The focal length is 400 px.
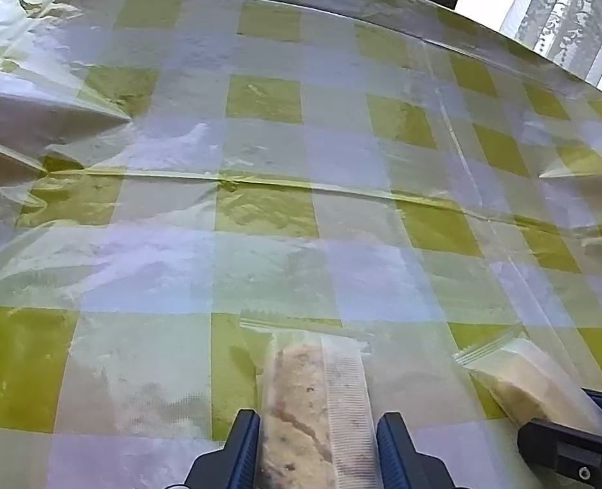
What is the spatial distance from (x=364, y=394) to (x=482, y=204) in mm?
208

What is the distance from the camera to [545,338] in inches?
7.67

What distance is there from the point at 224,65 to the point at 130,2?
0.436 ft

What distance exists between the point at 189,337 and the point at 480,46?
0.474m

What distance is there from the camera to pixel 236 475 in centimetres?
8.0

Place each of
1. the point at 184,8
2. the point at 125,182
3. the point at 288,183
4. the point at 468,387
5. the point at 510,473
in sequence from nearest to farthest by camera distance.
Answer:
the point at 510,473, the point at 468,387, the point at 125,182, the point at 288,183, the point at 184,8

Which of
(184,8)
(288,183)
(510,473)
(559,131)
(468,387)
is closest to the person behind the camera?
(510,473)

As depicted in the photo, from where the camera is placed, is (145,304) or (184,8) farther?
(184,8)

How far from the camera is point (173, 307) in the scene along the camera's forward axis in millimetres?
158

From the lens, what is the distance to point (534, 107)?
0.398 metres

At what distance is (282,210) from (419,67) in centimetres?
25.0

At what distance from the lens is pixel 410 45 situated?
0.378 m

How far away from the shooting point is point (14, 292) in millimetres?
143

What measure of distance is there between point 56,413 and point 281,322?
0.097 meters

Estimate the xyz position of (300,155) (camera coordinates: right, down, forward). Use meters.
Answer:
(-0.001, -0.060, 0.262)

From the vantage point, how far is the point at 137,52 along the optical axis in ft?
0.923

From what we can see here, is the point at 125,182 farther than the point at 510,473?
Yes

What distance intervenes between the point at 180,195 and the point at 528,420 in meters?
0.206

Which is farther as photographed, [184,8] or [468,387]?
[184,8]

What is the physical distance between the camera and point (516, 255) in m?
0.253

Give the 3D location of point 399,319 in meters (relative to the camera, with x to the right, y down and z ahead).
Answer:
(0.046, 0.035, 0.181)

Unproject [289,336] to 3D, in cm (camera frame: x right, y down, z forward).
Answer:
(-0.5, 3.6, 15.2)

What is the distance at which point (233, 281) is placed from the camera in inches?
6.94
